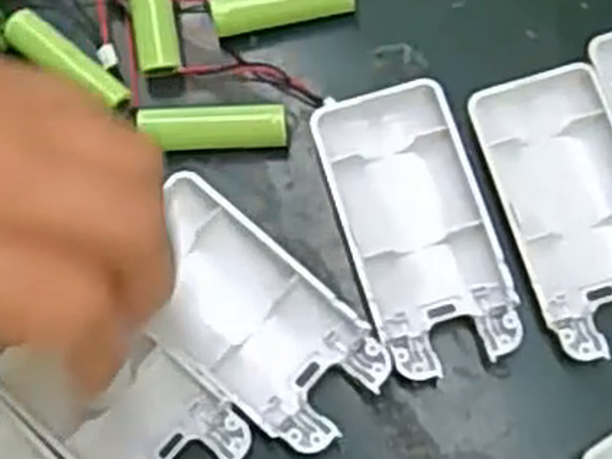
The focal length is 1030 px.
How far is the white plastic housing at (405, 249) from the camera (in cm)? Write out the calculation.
Opposite edges: (346, 99), (440, 378)
Physical span ~ 9.6 cm
Apparent span = sqrt((440 - 346)**2 + (378 - 99)**2) = 294 px
Depth = focal length * physical span / apparent span = 1030 * 9.6 / 294 = 33.6 cm
